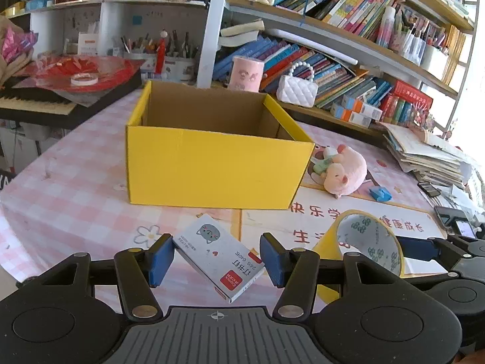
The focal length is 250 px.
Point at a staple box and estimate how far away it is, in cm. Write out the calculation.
Pixel: (220, 257)
Opposite edges: (200, 273), (235, 237)
Size in pixels = sqrt((235 - 200)^2 + (273 - 237)^2) = 50 px
Physical size: about 2.7 cm
Depth = focal length * physical size / size in pixels = 250 * 2.7 / 50 = 13.5 cm
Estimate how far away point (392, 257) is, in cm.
18.1
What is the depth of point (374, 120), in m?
0.746
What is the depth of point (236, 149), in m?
0.300
